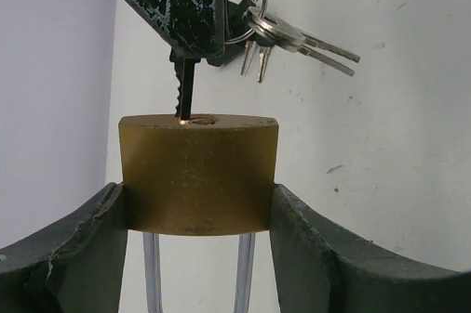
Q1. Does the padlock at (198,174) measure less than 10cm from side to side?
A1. Yes

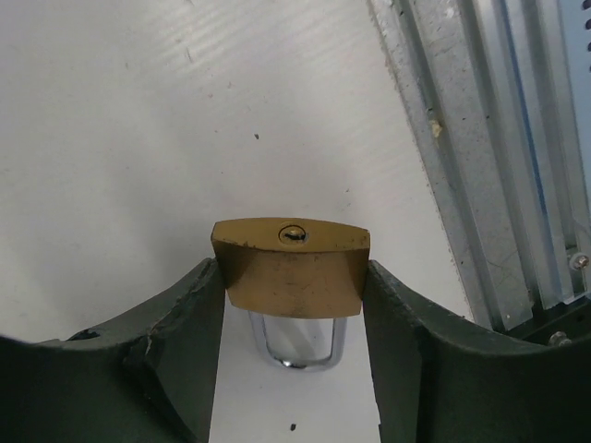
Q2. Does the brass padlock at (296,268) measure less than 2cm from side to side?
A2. No

